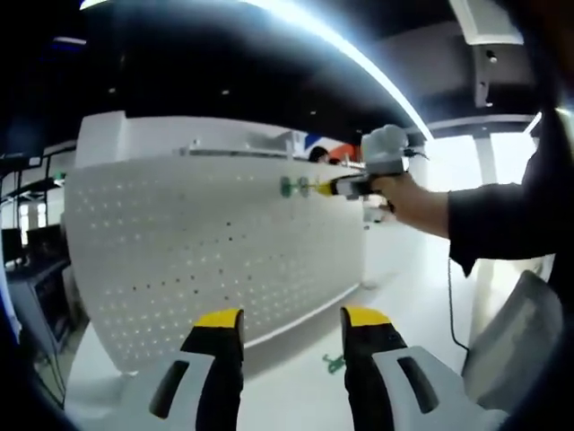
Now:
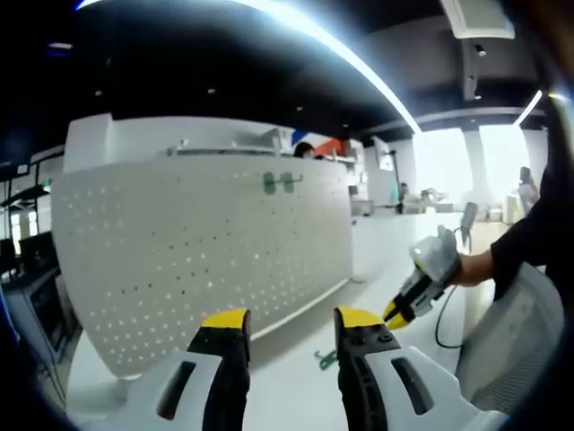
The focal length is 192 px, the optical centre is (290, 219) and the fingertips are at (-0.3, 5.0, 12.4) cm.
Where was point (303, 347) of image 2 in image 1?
[312, 351]
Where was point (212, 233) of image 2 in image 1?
[226, 234]
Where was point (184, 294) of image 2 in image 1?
[197, 294]
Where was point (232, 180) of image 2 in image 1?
[248, 183]
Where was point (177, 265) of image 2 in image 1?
[190, 264]
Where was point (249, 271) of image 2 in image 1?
[263, 273]
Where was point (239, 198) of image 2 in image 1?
[253, 201]
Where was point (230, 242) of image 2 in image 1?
[245, 244]
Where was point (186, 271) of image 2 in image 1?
[199, 271]
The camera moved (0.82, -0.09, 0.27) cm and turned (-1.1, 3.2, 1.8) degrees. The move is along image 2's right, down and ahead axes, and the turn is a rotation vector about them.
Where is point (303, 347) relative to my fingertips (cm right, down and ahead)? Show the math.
Same point in image 1: (312, 351)
Lens distortion: too large to triangulate
Estimated depth: about 30.3 cm
Right of the camera: about 2.6 cm
Down from the camera: about 24.3 cm
From the fingertips = (right, down, depth) - fingertips = (2.6, 24.3, 30.3) - (-0.3, 5.0, 12.4) = (2.9, 19.3, 17.9) cm
Between the fingers? no
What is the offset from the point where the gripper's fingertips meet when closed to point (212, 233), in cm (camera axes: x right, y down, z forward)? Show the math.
Same point in image 1: (226, 234)
Lens distortion: small
With the camera's turn undone = (226, 234) rotated by (1.1, -3.2, -1.8) degrees = (214, 233)
Disparity in x = 214 - 212 = 2 px, too small to triangulate
Estimated depth: about 29.8 cm
Right of the camera: about -12.9 cm
Down from the camera: about 2.2 cm
From the fingertips = (right, down, depth) - fingertips = (-12.9, 2.2, 29.8) - (-0.3, 5.0, 12.4) = (-12.6, -2.8, 17.4) cm
Between the fingers? no
